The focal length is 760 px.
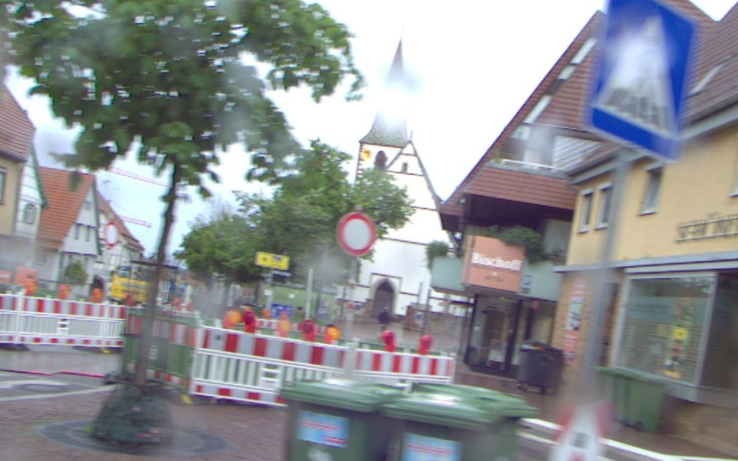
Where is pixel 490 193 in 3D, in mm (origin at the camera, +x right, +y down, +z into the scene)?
(4166, -1171, 26258)

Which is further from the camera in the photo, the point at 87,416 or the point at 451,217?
the point at 451,217

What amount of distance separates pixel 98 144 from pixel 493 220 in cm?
2583

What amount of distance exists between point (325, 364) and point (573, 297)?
12805 mm

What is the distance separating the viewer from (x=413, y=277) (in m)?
75.7

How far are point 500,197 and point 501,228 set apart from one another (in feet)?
17.3

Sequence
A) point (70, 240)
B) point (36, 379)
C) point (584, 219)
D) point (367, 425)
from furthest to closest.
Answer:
1. point (70, 240)
2. point (584, 219)
3. point (36, 379)
4. point (367, 425)

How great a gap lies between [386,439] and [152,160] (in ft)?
14.6

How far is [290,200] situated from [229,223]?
99.0 ft

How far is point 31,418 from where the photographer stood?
25.7 ft

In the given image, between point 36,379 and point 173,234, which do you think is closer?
point 173,234

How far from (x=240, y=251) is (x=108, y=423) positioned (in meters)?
24.6

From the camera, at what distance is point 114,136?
252 inches

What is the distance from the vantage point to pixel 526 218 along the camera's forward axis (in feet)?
96.4

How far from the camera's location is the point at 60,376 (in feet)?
39.2

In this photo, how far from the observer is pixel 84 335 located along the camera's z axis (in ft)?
61.7

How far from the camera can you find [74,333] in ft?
61.7

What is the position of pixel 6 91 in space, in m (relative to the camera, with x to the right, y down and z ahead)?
(-3.34, -1.20, 7.25)

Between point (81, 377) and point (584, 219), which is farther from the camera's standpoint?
point (584, 219)

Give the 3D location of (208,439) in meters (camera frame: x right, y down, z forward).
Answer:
(-1.70, 2.13, 7.84)

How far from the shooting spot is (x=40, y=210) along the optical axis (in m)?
59.0

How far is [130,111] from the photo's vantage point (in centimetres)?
688

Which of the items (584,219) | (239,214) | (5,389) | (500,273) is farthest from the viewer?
(239,214)
